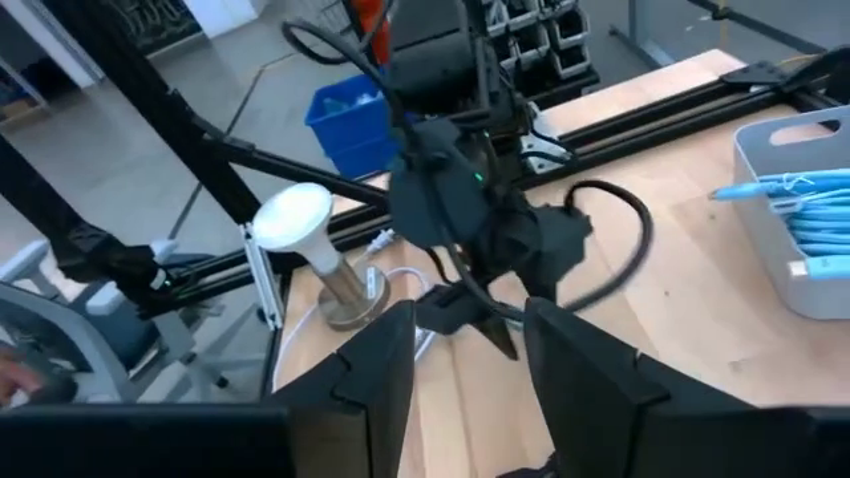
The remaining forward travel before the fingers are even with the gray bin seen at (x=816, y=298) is 210 millimetres.
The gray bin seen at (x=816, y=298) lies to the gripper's right.
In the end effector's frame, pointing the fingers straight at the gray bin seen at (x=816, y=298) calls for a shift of 305 millimetres to the right and 108 millimetres down.
